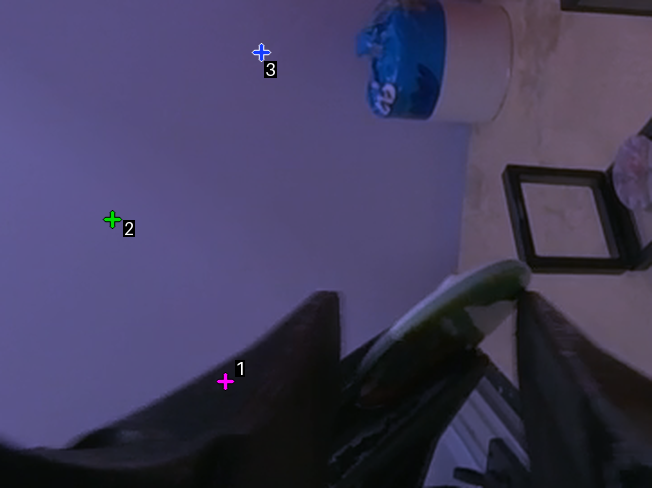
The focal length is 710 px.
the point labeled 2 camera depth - 71.5 cm
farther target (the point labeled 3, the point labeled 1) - the point labeled 3
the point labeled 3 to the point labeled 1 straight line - 62.4 cm
